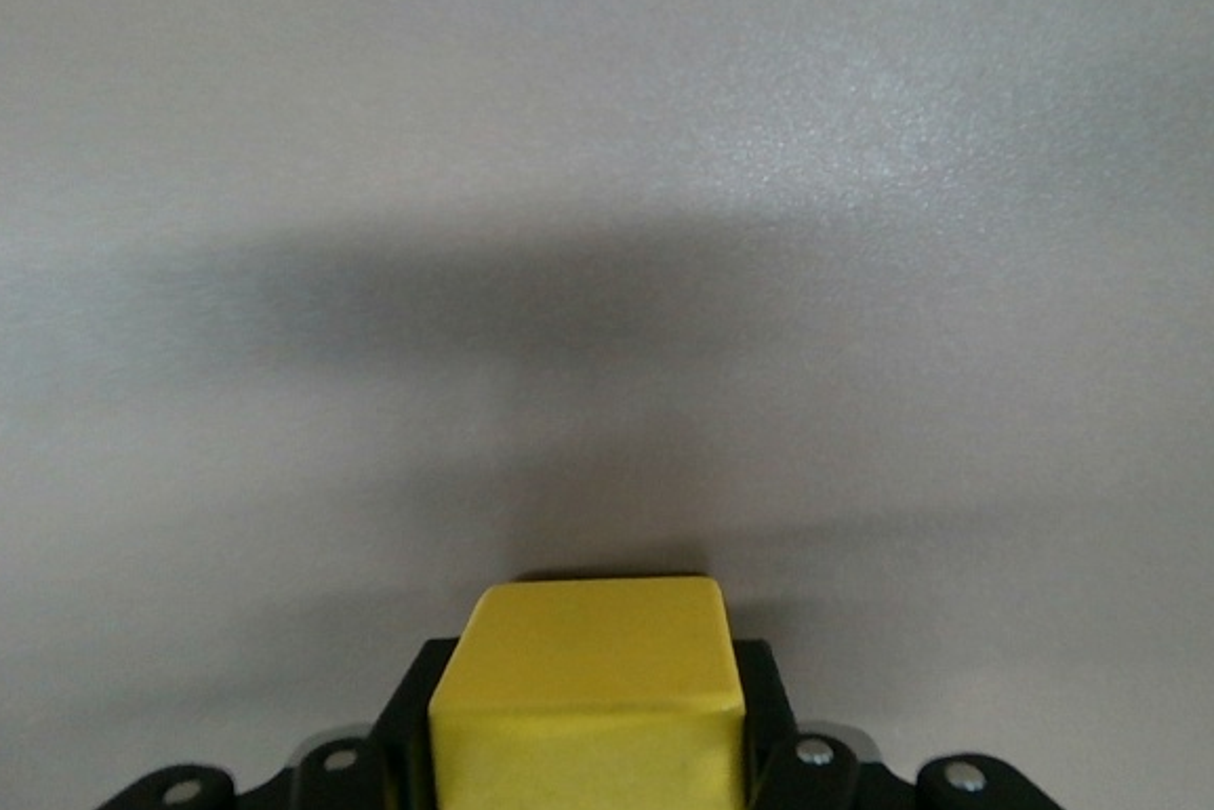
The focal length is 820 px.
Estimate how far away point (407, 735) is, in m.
0.123
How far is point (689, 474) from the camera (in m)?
0.164
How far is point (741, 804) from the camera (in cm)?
12.6
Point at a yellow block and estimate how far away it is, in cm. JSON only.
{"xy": [585, 735], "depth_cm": 12.4}
